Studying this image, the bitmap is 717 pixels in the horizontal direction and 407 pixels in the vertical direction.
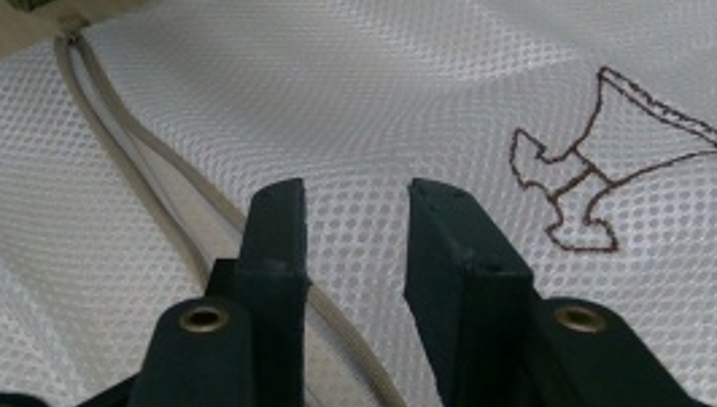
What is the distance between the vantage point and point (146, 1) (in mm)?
264

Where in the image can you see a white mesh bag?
(411, 30)

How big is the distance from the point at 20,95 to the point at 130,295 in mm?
99

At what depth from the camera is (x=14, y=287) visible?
6.76 inches

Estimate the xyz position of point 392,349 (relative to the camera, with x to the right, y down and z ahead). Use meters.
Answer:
(0.008, 0.038, 0.154)

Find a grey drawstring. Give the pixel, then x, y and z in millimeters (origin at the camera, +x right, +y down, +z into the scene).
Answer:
(163, 152), at (-66, -17, 192)

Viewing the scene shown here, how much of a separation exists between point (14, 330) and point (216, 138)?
8.5cm

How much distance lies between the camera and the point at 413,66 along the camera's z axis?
232 millimetres

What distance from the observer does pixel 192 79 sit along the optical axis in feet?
0.722

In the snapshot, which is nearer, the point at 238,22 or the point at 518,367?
the point at 518,367

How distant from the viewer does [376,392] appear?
16.0cm

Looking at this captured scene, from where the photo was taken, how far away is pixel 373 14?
0.826ft

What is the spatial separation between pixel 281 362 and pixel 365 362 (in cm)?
8.3

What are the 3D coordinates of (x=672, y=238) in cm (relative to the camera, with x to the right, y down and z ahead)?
(9.3, 1.0, 18.3)

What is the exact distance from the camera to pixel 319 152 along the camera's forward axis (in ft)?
0.589

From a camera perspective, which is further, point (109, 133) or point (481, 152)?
point (109, 133)

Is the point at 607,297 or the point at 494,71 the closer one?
the point at 607,297

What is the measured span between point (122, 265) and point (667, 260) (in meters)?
0.167

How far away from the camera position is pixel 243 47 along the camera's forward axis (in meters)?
0.240
